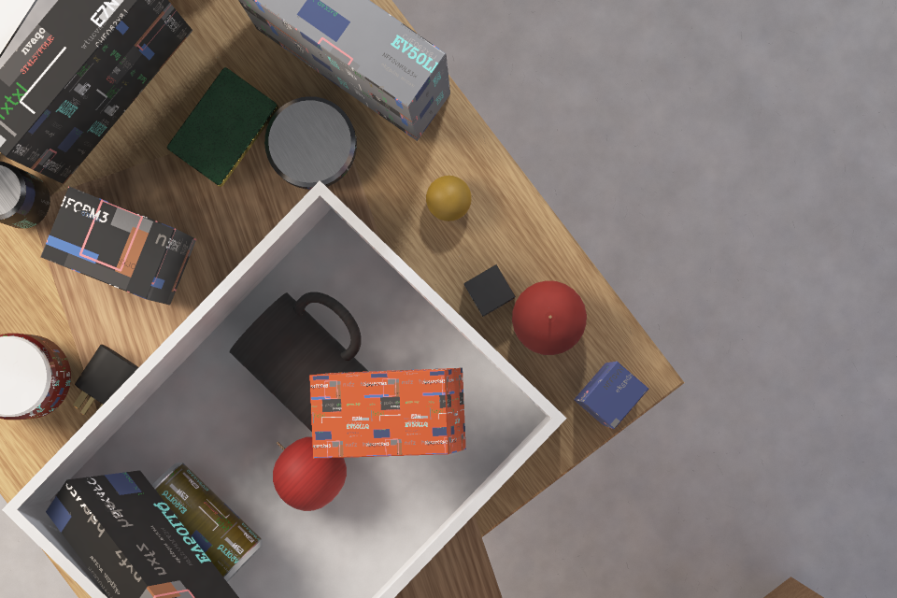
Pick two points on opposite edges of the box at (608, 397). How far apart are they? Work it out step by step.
Physical span ≈ 4.9 cm
Endpoints: (592, 416), (629, 373)
Span in pixels = √((629 − 592)² + (416 − 373)²) = 57 px
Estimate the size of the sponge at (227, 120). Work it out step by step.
Physical span ≈ 9.4 cm
Endpoints: (193, 168), (252, 86)
Span in pixels = √((252 − 193)² + (168 − 86)²) = 101 px
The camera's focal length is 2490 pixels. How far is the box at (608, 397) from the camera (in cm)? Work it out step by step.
Distance from the camera = focal length × physical span / span in pixels = 2490 × 4.9 / 57 = 214.1 cm
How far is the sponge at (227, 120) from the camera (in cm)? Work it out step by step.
Distance from the camera = focal length × physical span / span in pixels = 2490 × 9.4 / 101 = 231.7 cm
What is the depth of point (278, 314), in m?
2.277
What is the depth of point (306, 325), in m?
2.285
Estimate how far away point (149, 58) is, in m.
2.280
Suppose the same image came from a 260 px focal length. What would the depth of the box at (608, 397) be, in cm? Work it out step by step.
Distance from the camera = focal length × physical span / span in pixels = 260 × 4.9 / 57 = 22.4 cm
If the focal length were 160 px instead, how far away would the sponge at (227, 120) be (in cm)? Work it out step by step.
Distance from the camera = focal length × physical span / span in pixels = 160 × 9.4 / 101 = 14.9 cm
